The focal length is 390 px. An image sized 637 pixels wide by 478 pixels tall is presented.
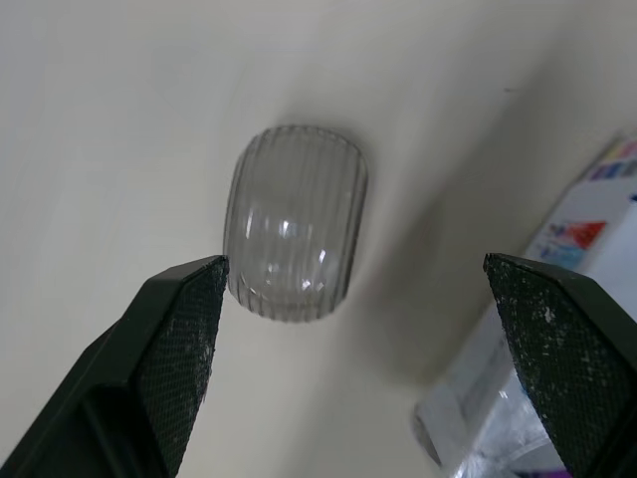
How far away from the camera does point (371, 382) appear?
0.143 m

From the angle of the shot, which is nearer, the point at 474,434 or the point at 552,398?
the point at 552,398

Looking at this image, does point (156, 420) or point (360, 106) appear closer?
point (156, 420)

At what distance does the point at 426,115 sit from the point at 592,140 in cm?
5.7

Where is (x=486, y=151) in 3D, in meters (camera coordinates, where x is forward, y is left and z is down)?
(0.135, -0.058, -0.031)

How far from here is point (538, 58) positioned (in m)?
0.130

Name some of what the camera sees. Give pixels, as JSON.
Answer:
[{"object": "pack", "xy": [598, 200]}, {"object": "clear lid", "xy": [298, 221]}]

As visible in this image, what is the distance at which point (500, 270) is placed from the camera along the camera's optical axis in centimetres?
9.6

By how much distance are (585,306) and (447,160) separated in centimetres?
7.9

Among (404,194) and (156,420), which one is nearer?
(156,420)

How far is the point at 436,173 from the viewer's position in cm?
13.7

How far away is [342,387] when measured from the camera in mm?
144

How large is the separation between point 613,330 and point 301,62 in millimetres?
121

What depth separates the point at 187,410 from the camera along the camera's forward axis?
0.235 feet

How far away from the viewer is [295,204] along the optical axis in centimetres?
13.0

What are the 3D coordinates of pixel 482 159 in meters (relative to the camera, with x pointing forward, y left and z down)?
(0.135, -0.056, -0.028)

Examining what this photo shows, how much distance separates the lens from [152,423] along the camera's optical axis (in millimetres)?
59

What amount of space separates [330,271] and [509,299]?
58 mm
